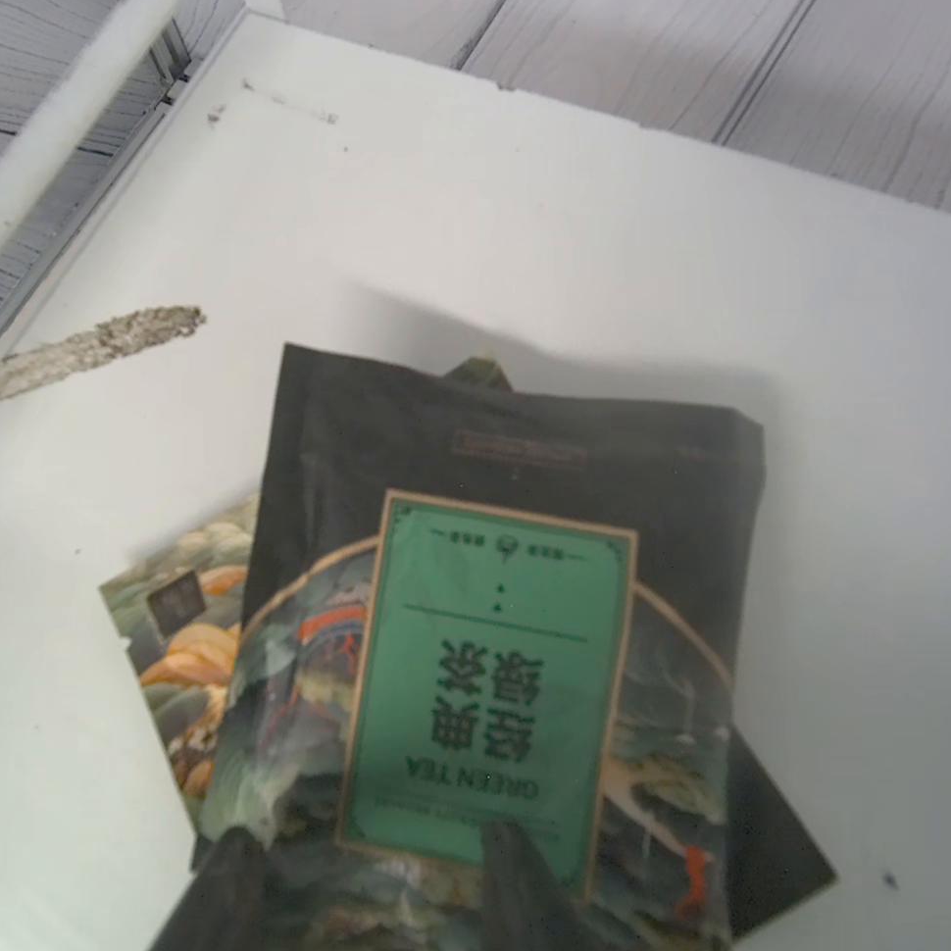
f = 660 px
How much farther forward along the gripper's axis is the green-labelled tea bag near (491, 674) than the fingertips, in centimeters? About 0.9 cm, forward only.
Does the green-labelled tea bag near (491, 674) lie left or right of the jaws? That's right.
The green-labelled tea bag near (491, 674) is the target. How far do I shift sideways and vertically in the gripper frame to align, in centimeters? Move 1.5 cm right and 2.1 cm up.
